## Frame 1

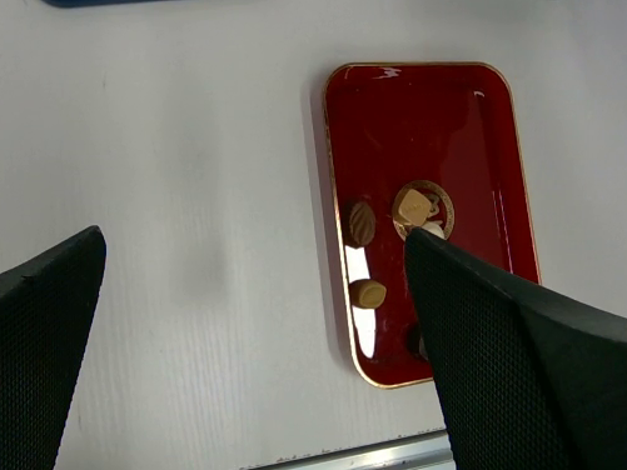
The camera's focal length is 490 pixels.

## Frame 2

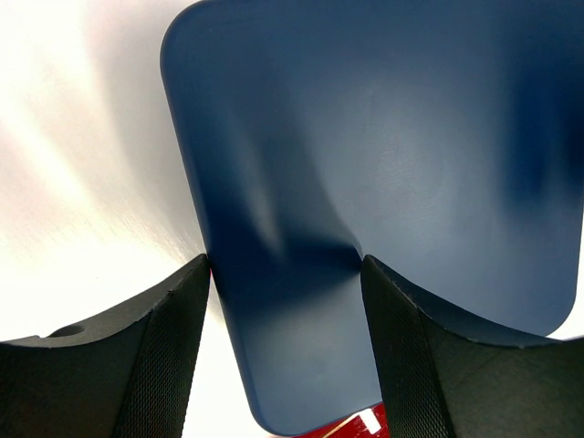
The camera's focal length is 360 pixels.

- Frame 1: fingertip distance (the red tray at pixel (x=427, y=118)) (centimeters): 29.4
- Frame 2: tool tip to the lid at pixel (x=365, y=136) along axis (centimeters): 3.2
